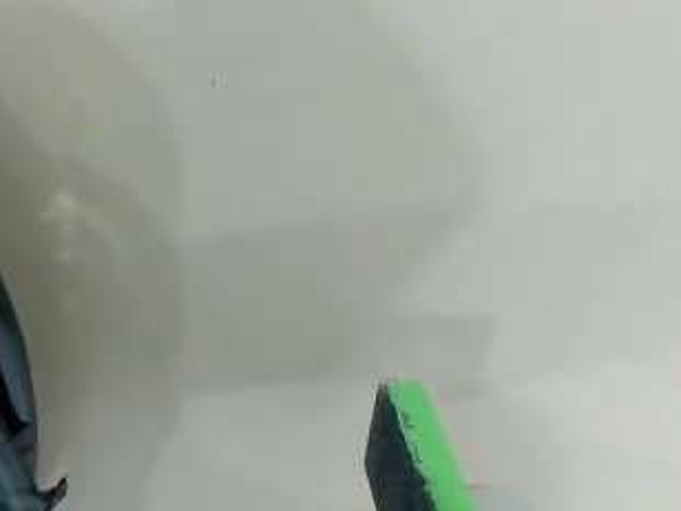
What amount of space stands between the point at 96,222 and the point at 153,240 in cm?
1.1

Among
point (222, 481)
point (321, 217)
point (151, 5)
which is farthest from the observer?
point (222, 481)

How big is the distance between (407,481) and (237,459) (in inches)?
2.54

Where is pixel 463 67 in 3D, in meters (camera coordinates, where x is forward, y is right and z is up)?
(0.143, 0.023, 0.034)

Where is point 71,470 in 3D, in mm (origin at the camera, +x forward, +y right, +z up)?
(161, -56, -46)

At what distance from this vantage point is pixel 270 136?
5.54 inches

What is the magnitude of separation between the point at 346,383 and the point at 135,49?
0.259 feet

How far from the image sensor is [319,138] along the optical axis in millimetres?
143

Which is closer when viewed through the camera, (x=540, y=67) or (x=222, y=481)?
(x=540, y=67)

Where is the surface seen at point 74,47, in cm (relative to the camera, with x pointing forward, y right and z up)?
(12.7, -4.5, 3.4)

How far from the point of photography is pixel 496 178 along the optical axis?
0.154m

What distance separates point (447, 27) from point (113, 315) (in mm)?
82

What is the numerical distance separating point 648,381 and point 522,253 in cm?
5.4

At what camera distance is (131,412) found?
0.518ft

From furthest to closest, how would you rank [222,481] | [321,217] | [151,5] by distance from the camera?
[222,481] → [321,217] → [151,5]

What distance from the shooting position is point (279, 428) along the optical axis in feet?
0.547

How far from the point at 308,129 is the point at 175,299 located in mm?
41

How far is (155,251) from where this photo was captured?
0.145 metres

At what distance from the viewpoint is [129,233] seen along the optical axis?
14.2 centimetres

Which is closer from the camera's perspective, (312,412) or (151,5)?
(151,5)

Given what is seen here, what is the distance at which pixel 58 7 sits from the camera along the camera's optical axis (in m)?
0.124

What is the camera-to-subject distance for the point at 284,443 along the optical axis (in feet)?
0.553
